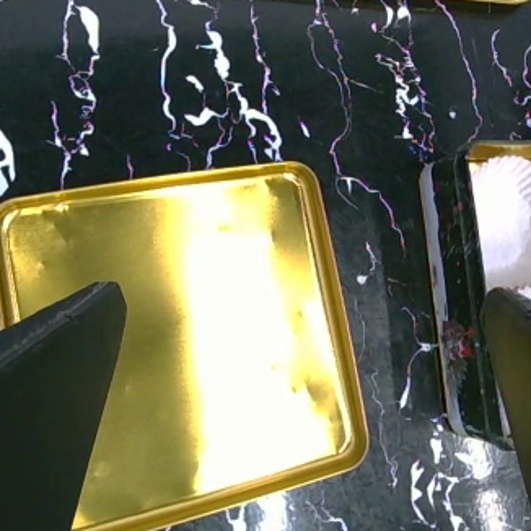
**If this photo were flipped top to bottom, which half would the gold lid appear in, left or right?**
Left

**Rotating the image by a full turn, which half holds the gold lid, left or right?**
Left

